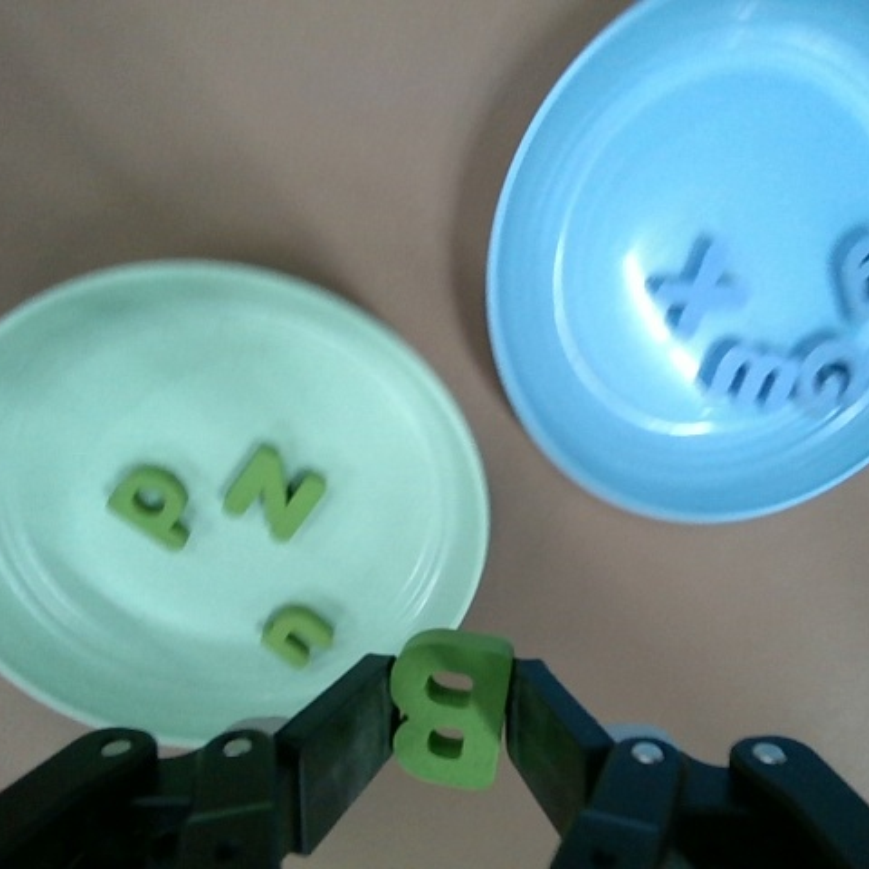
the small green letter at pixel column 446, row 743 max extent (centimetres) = 3.2
